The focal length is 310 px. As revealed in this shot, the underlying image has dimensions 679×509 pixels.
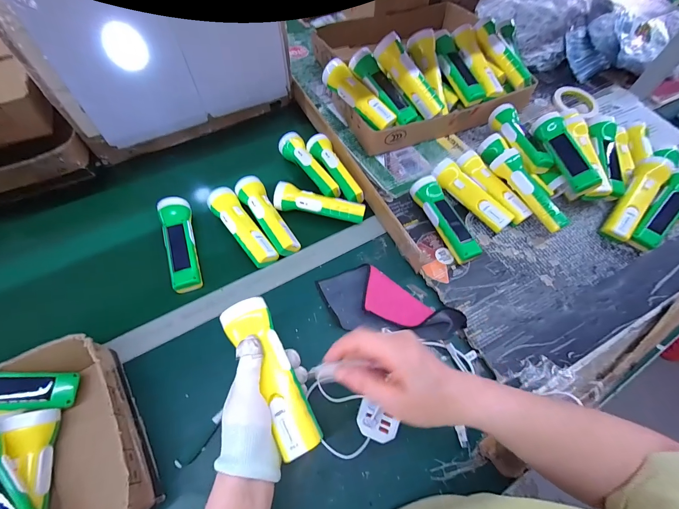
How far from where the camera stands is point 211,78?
0.633 metres

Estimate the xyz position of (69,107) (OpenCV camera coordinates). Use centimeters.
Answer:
(-48.5, -26.3, 55.1)

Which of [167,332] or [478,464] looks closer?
[478,464]

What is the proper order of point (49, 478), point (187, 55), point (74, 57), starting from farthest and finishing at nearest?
point (187, 55), point (74, 57), point (49, 478)

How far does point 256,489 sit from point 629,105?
3.472 feet

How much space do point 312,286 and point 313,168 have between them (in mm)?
240

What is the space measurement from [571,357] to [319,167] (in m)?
0.526

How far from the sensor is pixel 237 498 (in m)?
0.271

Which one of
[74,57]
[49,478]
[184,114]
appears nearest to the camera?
[49,478]

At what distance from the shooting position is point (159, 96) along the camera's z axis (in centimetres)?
60.4

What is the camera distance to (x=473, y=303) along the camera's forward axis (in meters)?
0.497

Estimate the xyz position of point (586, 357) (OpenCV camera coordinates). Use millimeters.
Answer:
(368, 154, 459)

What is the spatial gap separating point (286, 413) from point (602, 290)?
0.548m

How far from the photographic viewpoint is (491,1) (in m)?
0.852

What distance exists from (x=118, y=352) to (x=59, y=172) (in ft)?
1.289

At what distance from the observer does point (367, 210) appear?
0.592 metres

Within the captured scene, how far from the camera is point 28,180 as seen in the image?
1.823 ft

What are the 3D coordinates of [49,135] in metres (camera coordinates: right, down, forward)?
(-0.562, -0.231, 0.595)

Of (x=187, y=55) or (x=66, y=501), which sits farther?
(x=187, y=55)

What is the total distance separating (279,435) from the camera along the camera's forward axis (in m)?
0.307

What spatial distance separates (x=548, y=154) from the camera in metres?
0.576

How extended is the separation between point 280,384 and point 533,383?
0.360 metres

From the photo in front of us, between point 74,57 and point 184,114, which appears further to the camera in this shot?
point 184,114
